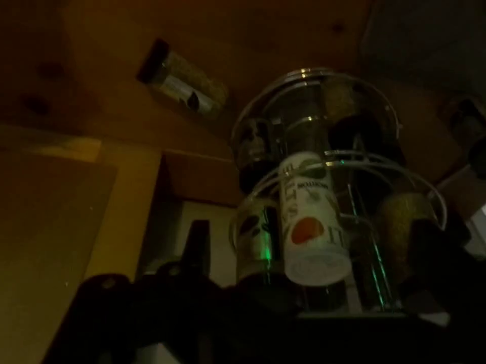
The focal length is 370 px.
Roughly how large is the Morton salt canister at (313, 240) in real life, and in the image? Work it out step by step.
True size ≈ 7.8 cm
Opposite edges: (301, 172), (321, 285)
Apparent size = √((321 − 301)² + (285 − 172)²) = 115 px
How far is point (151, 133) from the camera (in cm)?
45.2
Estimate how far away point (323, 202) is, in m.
0.247
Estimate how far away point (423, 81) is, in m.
0.390
